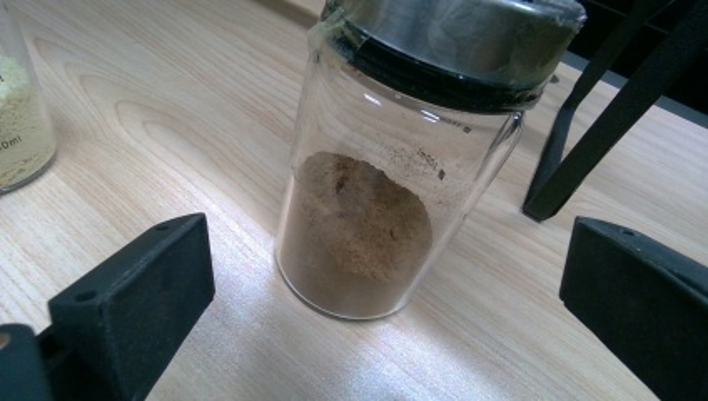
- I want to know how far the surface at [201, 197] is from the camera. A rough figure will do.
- 15 centimeters
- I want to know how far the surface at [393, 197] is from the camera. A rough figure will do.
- 9 centimeters
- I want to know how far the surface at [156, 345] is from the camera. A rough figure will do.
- 7 centimeters
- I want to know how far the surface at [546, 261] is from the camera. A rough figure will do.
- 18 centimeters
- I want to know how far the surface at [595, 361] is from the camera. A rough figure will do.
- 14 centimeters
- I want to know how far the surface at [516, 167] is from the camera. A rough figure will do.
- 23 centimeters
